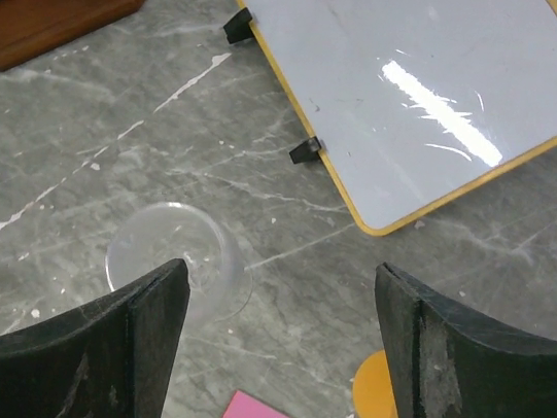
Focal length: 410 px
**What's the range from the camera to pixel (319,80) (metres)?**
about 0.372 m

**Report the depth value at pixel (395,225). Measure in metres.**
about 0.345 m

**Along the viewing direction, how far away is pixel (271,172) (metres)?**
about 0.395 m

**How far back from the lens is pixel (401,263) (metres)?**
about 0.377 m

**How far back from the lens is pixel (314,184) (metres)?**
about 0.393 m

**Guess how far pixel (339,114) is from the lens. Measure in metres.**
about 0.364 m

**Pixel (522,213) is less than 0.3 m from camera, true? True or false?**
false

